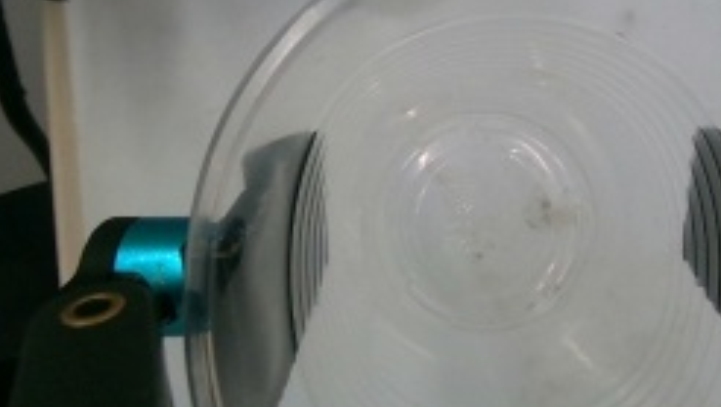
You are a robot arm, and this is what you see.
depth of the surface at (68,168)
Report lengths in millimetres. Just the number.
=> 291
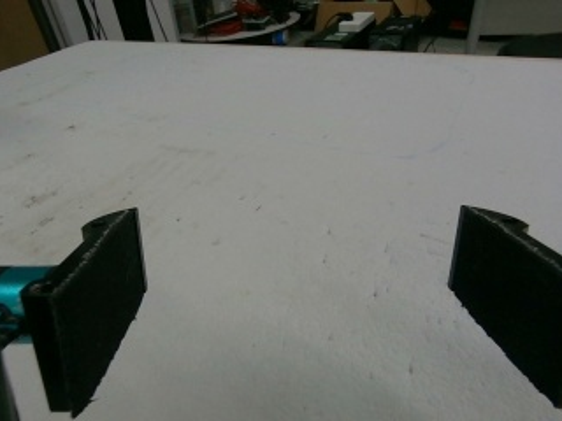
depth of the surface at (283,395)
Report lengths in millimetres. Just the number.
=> 128
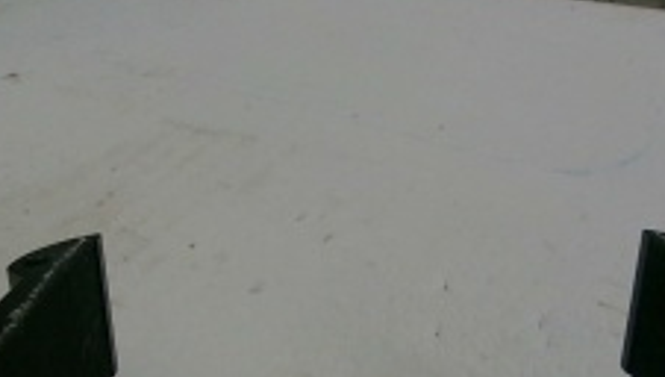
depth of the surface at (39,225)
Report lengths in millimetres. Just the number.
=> 218
